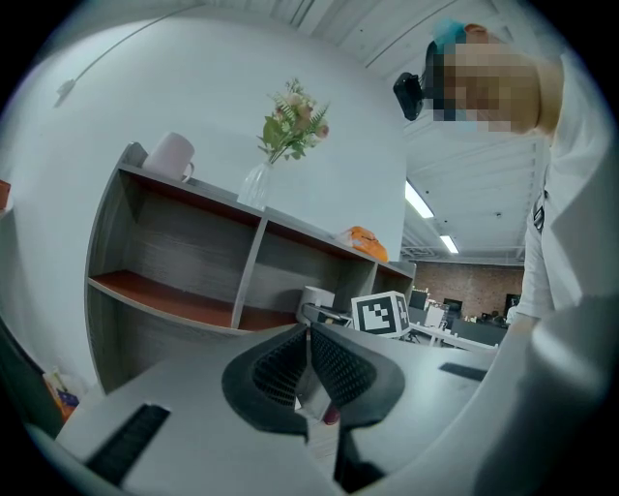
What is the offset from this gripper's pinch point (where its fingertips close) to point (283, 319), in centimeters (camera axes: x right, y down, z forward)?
(-7.5, 12.5, 23.8)

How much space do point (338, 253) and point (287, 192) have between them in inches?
8.99

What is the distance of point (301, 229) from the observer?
0.922 ft

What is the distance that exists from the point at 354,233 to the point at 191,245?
16.36 inches

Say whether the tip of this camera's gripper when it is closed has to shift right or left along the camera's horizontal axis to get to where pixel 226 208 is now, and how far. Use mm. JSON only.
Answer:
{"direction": "left", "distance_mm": 159}

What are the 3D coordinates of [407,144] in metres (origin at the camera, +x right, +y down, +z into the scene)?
(1.091, -1.170, 1.243)

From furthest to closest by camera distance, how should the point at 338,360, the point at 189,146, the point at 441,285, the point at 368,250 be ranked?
1. the point at 441,285
2. the point at 368,250
3. the point at 189,146
4. the point at 338,360

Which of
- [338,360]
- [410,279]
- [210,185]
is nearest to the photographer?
[338,360]

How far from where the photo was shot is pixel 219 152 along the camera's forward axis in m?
0.311

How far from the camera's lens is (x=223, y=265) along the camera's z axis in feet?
1.044

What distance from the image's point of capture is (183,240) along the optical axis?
0.274m

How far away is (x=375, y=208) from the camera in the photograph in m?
0.582

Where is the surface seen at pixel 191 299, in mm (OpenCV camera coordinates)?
(-256, 110, 256)

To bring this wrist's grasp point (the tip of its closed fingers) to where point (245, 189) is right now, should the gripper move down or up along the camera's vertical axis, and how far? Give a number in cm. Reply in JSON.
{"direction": "up", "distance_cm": 17.5}

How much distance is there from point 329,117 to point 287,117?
0.394 m

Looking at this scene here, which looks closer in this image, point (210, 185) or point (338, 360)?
point (338, 360)

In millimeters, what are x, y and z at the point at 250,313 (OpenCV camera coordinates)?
(-141, 153, 318)

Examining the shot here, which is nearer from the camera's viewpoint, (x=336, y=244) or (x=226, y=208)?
(x=226, y=208)

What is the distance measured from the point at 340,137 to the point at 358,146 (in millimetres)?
97

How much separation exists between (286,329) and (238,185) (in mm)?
364

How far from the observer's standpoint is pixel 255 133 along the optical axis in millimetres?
348

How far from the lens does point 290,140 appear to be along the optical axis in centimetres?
28.4

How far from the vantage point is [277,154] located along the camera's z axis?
30.3 cm

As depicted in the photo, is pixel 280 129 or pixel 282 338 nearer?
pixel 282 338

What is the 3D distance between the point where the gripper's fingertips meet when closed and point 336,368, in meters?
0.041

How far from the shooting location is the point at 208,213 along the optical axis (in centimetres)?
29.9

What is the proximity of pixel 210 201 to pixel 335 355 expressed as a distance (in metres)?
0.280
